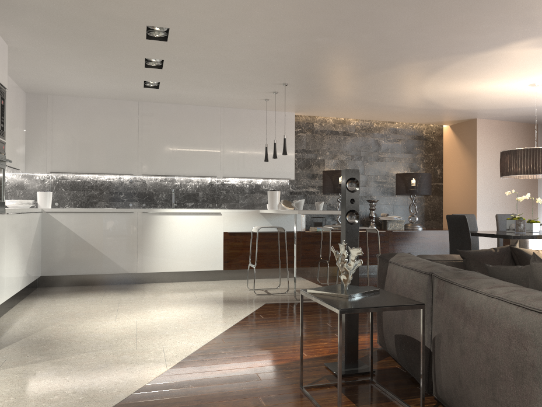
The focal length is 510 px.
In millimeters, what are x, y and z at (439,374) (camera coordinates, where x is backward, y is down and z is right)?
(-2479, 848, 834)

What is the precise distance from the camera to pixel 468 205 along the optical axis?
8.21 meters

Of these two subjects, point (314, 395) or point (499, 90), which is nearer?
point (314, 395)

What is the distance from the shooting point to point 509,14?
3.74 meters

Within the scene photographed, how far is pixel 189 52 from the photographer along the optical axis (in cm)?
500

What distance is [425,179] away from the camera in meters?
8.17

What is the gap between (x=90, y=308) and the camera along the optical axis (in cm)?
537

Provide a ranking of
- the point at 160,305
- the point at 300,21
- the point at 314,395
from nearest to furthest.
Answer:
the point at 314,395 < the point at 300,21 < the point at 160,305

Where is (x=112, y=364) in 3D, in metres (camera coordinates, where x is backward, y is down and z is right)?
(-3.43, 1.04, -1.02)

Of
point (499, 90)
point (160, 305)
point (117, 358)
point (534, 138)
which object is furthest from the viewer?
point (534, 138)

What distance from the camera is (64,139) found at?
23.4ft

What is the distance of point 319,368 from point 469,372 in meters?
1.29

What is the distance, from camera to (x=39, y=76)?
20.0 ft

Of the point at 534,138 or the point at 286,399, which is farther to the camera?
the point at 534,138

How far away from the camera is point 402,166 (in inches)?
345

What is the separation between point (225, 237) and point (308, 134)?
2291 millimetres

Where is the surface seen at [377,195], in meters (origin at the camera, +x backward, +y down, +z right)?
(-8.63, -0.14, 1.81)

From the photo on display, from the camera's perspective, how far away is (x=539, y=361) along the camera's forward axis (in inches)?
67.0

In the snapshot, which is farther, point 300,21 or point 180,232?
point 180,232

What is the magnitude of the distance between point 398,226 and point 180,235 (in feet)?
11.4

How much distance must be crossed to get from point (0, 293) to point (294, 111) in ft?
15.2

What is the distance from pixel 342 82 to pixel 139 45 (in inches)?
91.1

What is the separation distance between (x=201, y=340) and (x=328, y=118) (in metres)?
5.27
